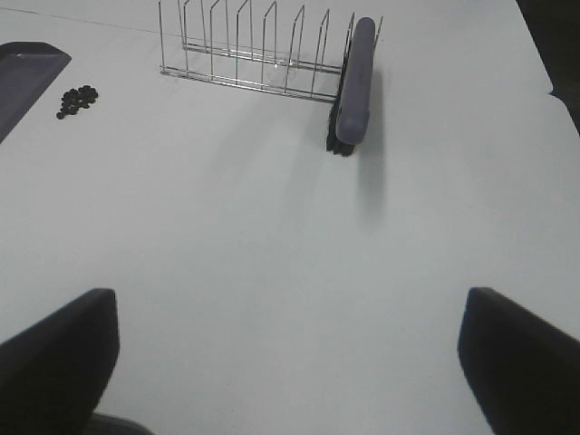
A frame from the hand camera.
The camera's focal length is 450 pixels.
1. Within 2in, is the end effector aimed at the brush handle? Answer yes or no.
No
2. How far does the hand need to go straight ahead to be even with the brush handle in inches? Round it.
12
